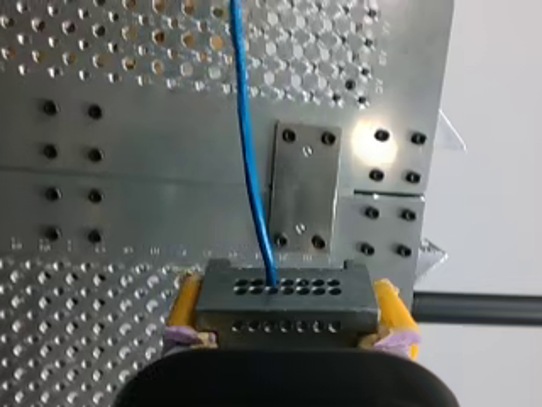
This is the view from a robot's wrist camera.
Less than 0.97 m between the lens and the small screwed metal plate at (305, 190)? Format: JSON
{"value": true}

Could you estimate how far the spot at (539, 90) is from the camera? Use m. A rough figure will do. Format: JSON
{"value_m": 0.42}

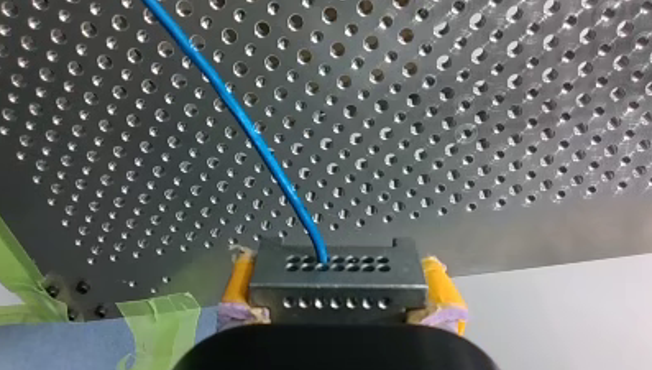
Less than 0.66 m between the lens and the spot at (452, 119)? Format: JSON
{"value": true}

Could you estimate how far the spot at (605, 247) is from the camera? Use m. A rough figure will do. Format: JSON
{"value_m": 0.35}

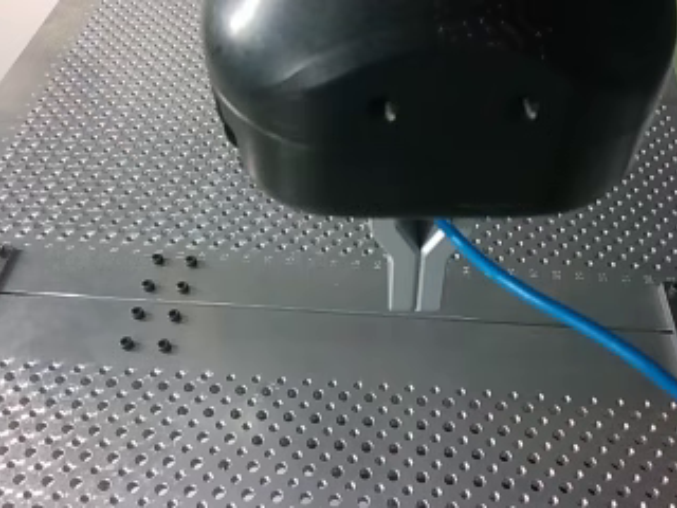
Less than 2 m between the lens and the spot at (49, 227)? Format: JSON
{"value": true}

Could you estimate how far the spot at (172, 293) is from the camera? Use m. A rough figure will do. Format: JSON
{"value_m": 0.56}

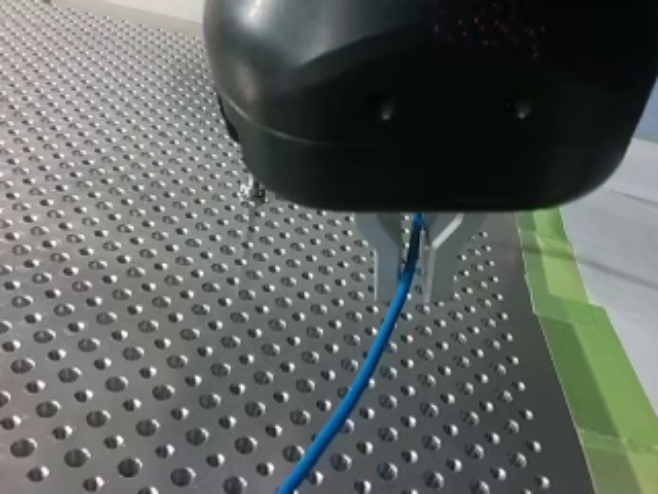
Less than 0.5 m between the lens and the spot at (632, 178)? Format: JSON
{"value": false}

Could you estimate how far the spot at (564, 225) is from the camera? Use m. A rough figure will do. Format: JSON
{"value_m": 0.50}

